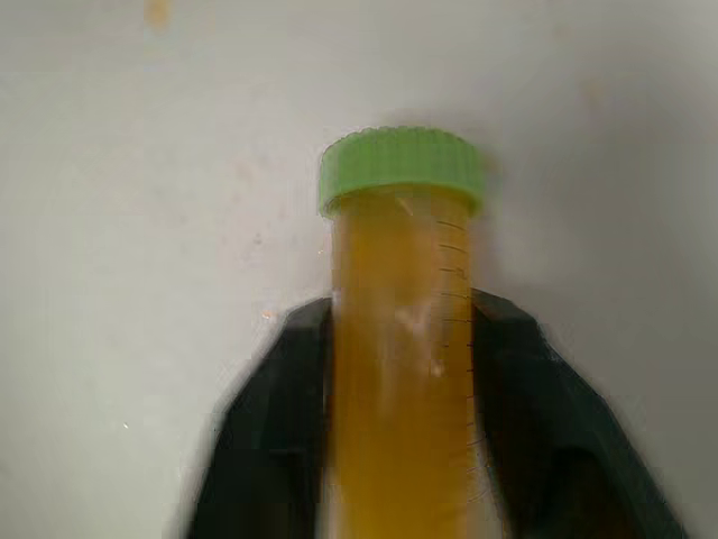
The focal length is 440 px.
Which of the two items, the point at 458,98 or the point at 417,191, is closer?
the point at 417,191

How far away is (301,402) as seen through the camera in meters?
0.07

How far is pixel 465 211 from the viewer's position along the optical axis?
0.09 m

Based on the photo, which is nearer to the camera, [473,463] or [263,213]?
[473,463]

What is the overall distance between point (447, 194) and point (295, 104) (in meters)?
0.06

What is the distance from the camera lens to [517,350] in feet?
0.23

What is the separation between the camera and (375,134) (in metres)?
0.08

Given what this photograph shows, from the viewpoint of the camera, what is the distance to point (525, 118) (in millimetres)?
112

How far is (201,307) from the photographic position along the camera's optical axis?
11.6cm

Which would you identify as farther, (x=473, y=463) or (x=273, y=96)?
(x=273, y=96)

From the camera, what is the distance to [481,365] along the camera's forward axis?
0.08 m

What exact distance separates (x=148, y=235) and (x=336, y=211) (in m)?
0.06

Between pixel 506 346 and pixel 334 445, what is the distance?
3.5 centimetres

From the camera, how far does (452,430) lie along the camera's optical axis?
0.258 ft

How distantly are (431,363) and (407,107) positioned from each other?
70 millimetres

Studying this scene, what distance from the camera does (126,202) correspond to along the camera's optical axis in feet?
0.39

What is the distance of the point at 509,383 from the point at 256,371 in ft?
0.13

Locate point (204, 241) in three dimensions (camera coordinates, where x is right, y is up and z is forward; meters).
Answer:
(-0.040, 0.007, 0.118)

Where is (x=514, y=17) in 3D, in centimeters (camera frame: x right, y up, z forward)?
(4.3, 6.7, 11.6)

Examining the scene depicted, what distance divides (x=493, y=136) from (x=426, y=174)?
0.140ft

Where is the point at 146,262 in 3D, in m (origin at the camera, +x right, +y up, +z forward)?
(-0.055, 0.002, 0.118)
